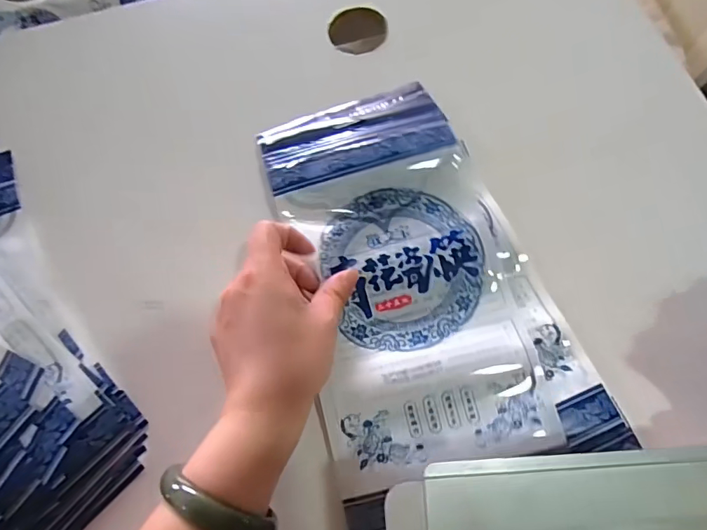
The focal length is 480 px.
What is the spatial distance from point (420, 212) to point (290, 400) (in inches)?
7.10

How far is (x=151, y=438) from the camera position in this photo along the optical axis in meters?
0.329

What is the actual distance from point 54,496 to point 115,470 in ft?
0.118

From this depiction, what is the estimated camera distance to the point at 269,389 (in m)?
0.266

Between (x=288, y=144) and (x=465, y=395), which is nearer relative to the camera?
(x=465, y=395)

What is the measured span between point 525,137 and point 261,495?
0.358 metres

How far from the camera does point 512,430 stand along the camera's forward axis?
0.315 metres

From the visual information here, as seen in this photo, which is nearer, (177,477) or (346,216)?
(177,477)

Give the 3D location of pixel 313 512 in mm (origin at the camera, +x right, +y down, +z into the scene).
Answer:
(-26, 162, 315)

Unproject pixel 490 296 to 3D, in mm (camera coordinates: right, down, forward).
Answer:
(99, 23, 349)

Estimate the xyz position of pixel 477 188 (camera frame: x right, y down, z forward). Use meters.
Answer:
(0.097, -0.059, 0.376)

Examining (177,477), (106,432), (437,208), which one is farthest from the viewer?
(437,208)

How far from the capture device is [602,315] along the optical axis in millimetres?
348

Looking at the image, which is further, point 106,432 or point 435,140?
point 435,140

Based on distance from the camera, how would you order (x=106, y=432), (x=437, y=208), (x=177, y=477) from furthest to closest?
(x=437, y=208) > (x=106, y=432) > (x=177, y=477)

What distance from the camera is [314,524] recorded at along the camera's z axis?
12.28 inches

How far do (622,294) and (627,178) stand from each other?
4.19 inches

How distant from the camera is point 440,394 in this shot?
32.3 cm

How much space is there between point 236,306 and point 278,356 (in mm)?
44

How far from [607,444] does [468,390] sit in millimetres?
94

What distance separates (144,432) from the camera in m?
0.328

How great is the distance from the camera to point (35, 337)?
0.337 m

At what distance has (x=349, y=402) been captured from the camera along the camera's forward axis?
0.321 metres
